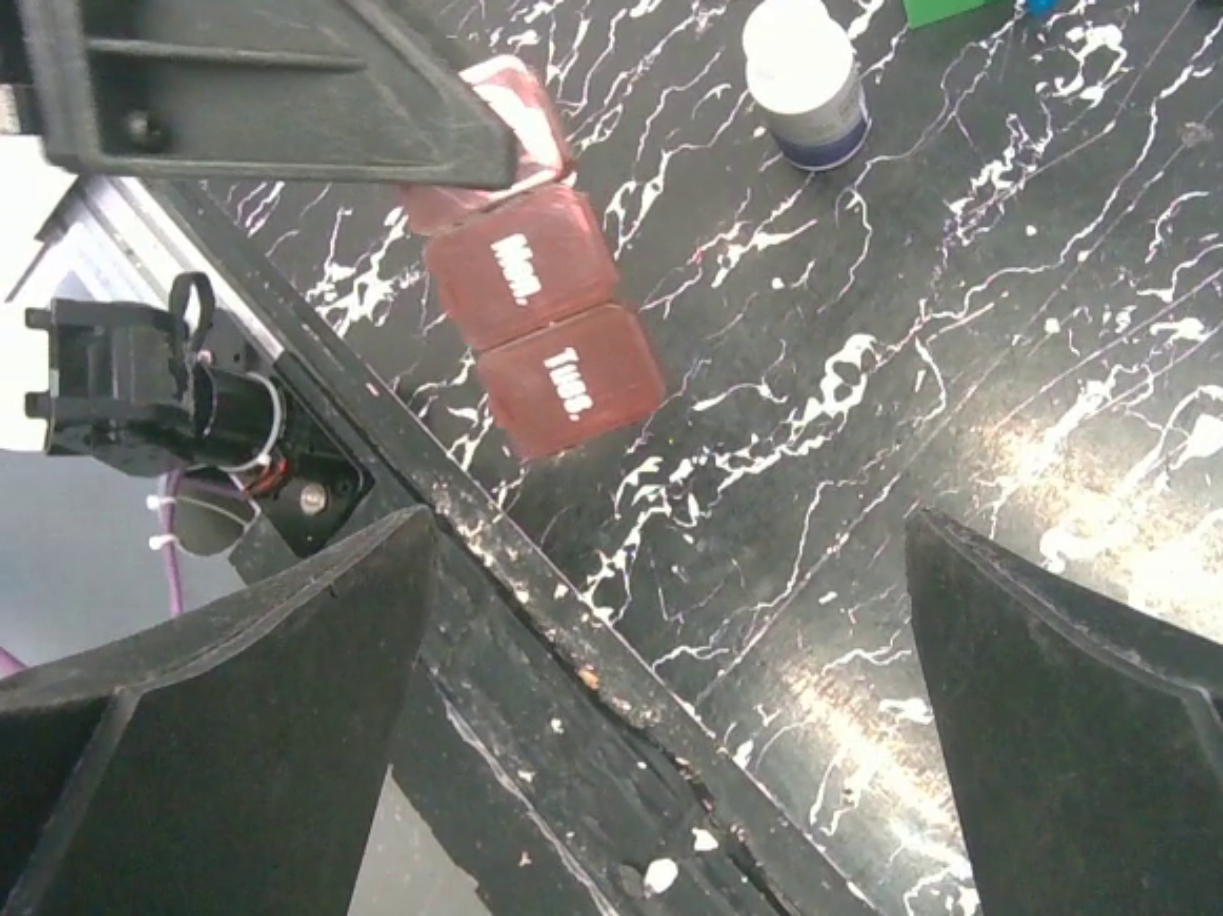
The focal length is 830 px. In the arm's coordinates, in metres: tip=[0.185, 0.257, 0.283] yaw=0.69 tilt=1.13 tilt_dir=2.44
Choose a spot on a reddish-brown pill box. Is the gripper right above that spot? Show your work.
Reddish-brown pill box: at (577, 380)
Going straight down, the gripper lands at: (879, 583)
Error right in the picture ≈ -0.031 m
Error up in the picture ≈ 0.037 m
Picture right, in the arm's axes = (cos(yaw), sin(yaw)) = (cos(0.69), sin(0.69)) = (0.771, 0.637)
Picture up, in the arm's axes = (-sin(yaw), cos(yaw)) = (-0.637, 0.771)
Move = error right × picture right + error up × picture up = -0.031 × (0.771, 0.637) + 0.037 × (-0.637, 0.771) = (-0.047, 0.009) m
Goal = tip + move = (0.185, 0.257) + (-0.047, 0.009) = (0.138, 0.266) m
Distance to move = √((-0.047)² + 0.009²) = 0.048 m
Lined up (within 0.02 m)? 0.048 ≥ 0.02, so no
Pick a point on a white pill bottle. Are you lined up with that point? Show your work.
White pill bottle: at (803, 72)
Going straight down, the gripper lands at: (879, 583)
Error right in the picture ≈ -0.009 m
Error up in the picture ≈ 0.224 m
Picture right, in the arm's axes = (cos(yaw), sin(yaw)) = (cos(0.69), sin(0.69)) = (0.771, 0.637)
Picture up, in the arm's axes = (-sin(yaw), cos(yaw)) = (-0.637, 0.771)
Move = error right × picture right + error up × picture up = -0.009 × (0.771, 0.637) + 0.224 × (-0.637, 0.771) = (-0.150, 0.167) m
Goal = tip + move = (0.185, 0.257) + (-0.150, 0.167) = (0.035, 0.424) m
Distance to move = √((-0.150)² + 0.167²) = 0.224 m
Lined up (within 0.02 m)? 0.224 ≥ 0.02, so no
